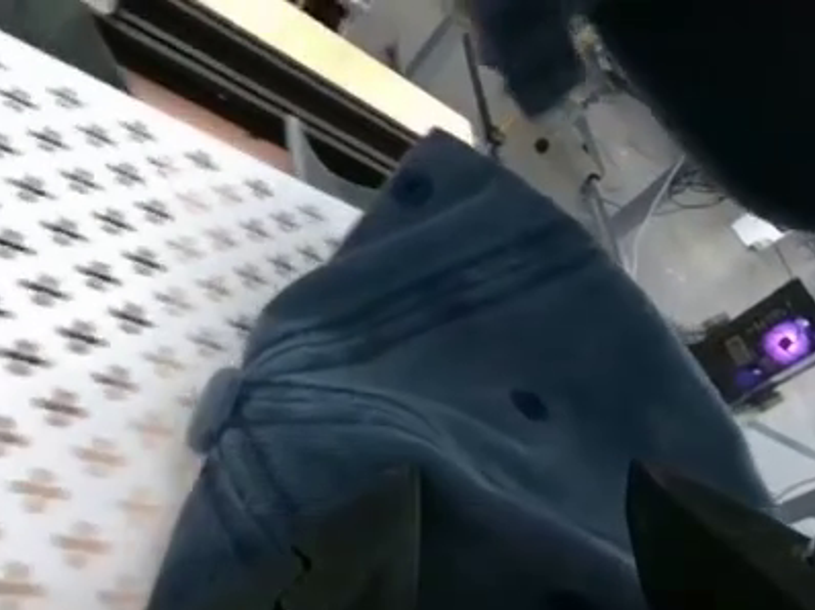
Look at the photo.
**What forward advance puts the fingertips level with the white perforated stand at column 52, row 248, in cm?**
3.5 cm

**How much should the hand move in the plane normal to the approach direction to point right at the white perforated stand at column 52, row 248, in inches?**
3.6 in left, then 1.3 in up

